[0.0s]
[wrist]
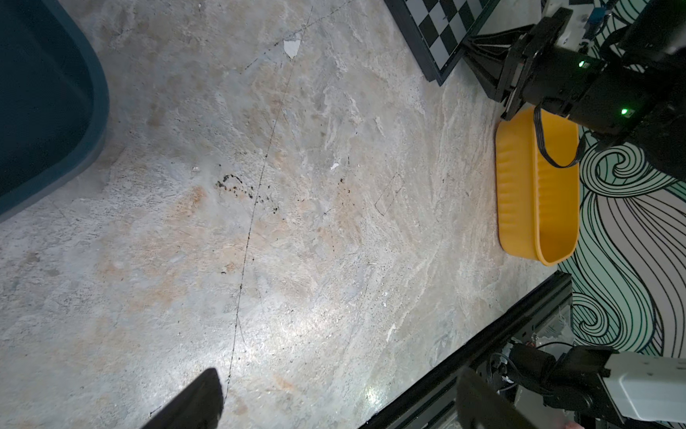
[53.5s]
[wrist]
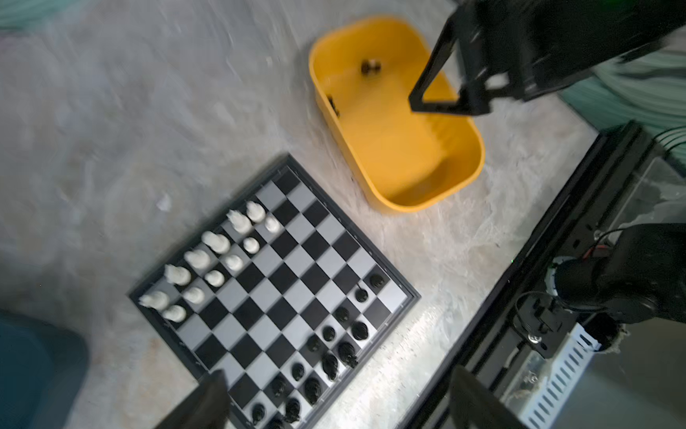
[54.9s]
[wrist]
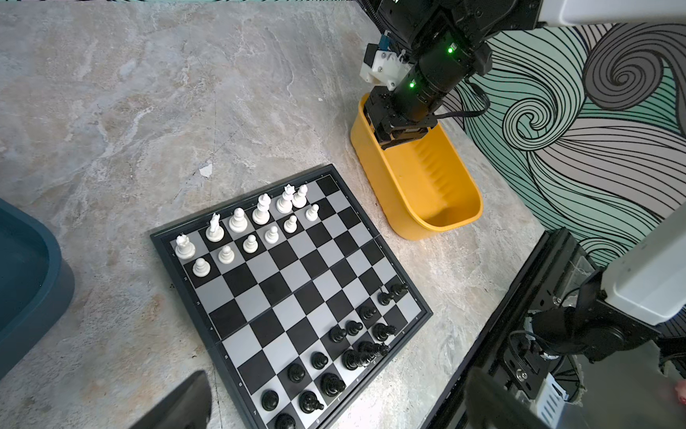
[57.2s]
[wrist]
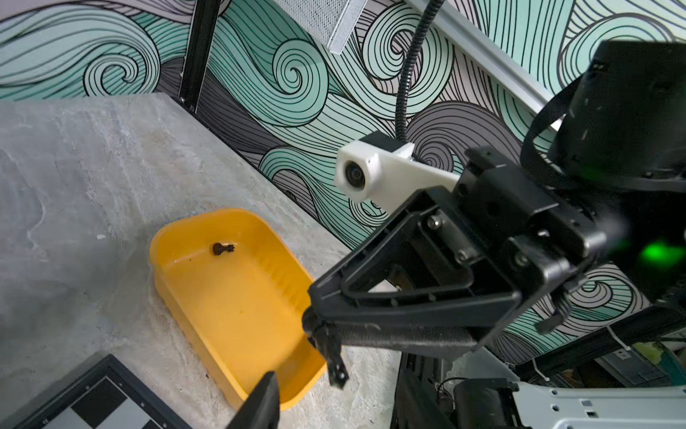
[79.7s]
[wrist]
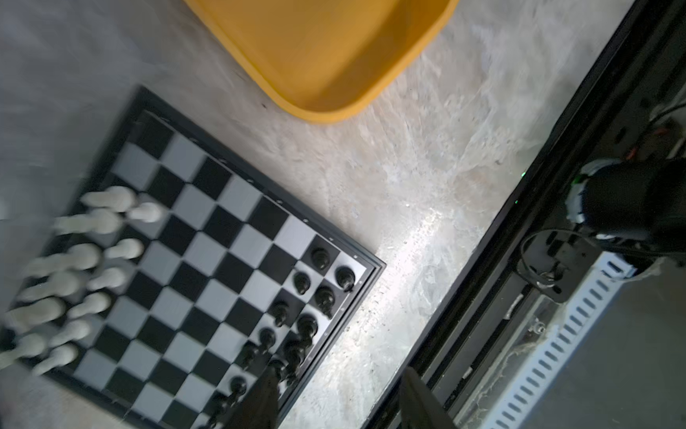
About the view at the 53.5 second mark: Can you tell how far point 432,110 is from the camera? approx. 23.4 cm
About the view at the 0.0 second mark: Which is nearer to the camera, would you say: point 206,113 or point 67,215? point 67,215
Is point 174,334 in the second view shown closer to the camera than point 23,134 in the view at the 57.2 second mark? yes
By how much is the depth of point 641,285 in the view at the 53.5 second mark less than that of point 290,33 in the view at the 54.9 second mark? 30.0 cm
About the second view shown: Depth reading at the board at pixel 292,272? approx. 32.2 cm
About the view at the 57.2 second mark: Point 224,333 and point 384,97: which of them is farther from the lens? point 384,97
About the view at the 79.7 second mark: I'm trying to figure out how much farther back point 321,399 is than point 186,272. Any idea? approx. 4.1 cm
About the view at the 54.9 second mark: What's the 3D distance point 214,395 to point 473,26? approx. 42.7 cm
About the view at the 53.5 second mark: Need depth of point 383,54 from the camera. approx. 42.2 cm
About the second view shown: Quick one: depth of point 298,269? approx. 32.4 cm
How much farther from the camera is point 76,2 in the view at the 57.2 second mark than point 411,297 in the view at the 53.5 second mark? 7.3 cm
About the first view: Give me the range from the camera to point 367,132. approx. 30.6 cm
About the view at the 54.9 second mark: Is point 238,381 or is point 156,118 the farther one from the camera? point 156,118
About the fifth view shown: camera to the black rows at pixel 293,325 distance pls approx. 23.7 cm
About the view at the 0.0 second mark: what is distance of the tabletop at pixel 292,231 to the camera approx. 25.3 cm
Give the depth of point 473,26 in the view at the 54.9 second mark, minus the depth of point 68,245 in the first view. 10.6 cm
